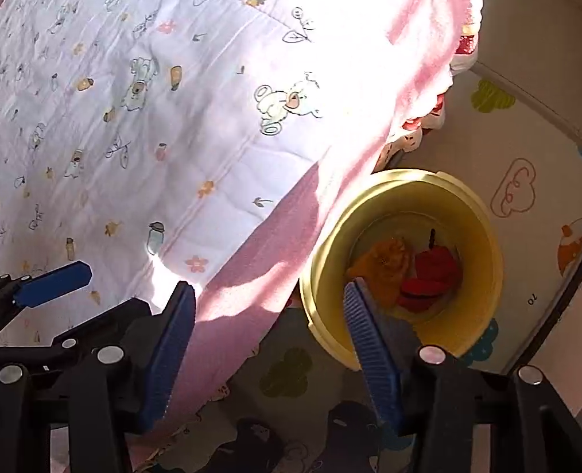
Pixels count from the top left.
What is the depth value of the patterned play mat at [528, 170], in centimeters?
It's about 62.9 cm away.
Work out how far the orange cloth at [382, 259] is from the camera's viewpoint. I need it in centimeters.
It's roughly 68.3 cm from the lens.
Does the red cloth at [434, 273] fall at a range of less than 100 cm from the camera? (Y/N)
Y
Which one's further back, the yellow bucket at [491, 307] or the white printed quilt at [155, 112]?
the yellow bucket
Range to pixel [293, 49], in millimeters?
The depth is 243 mm.
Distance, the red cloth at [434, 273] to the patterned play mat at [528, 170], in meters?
Approximately 0.316 m.
